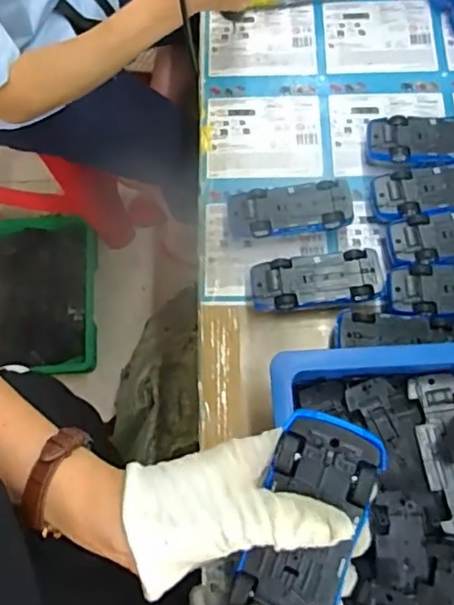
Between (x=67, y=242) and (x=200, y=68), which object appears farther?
(x=67, y=242)

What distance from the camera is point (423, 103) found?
667 millimetres

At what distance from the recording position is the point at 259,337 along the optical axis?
615mm

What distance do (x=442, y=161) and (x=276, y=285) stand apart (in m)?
0.22

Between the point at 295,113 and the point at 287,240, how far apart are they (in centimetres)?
16.4

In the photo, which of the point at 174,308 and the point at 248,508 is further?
the point at 174,308

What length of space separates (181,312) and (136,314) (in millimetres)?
240

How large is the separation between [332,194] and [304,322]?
138 mm

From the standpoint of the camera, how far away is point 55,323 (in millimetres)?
1294

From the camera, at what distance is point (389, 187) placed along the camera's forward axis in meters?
0.60

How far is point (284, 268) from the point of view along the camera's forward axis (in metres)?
0.58

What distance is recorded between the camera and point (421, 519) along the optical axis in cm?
48.7

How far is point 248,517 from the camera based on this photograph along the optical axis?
0.948 ft

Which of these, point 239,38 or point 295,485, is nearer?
point 295,485

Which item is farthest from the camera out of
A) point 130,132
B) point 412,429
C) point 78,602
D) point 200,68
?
point 130,132

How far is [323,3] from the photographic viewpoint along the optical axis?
0.71 meters

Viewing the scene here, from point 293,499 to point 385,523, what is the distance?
0.752 ft

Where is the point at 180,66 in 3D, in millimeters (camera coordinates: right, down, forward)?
(-91, -467, 1109)

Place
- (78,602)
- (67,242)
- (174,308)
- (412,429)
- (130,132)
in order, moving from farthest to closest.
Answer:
1. (67,242)
2. (174,308)
3. (130,132)
4. (412,429)
5. (78,602)

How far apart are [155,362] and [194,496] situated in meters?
0.80

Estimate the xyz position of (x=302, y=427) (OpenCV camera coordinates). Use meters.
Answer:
(0.038, 0.063, 0.303)

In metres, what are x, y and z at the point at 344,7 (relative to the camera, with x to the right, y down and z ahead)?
(0.149, -0.373, 0.708)

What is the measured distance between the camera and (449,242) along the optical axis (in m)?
0.59
